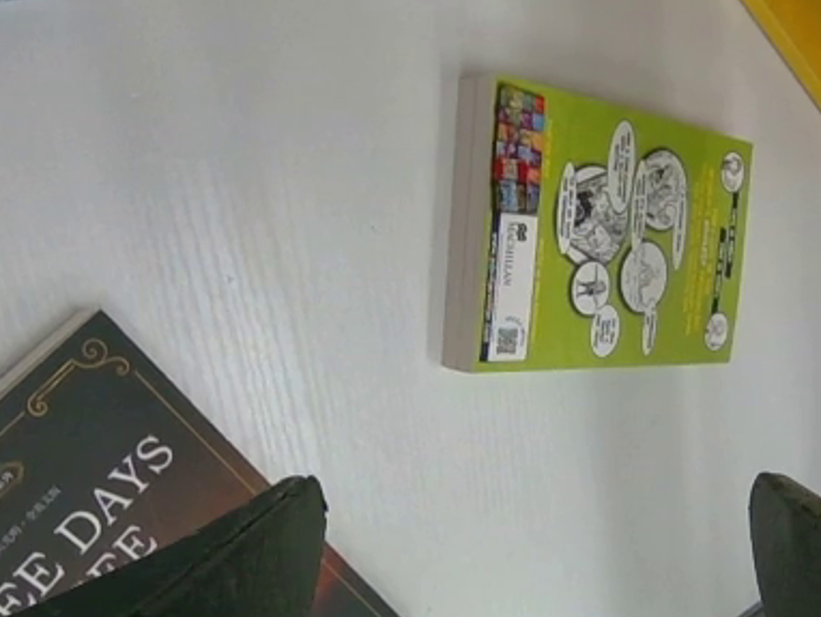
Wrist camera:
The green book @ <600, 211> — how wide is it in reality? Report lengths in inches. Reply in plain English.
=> I'd say 5.1 inches.
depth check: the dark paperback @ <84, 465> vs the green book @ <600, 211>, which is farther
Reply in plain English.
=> The green book.
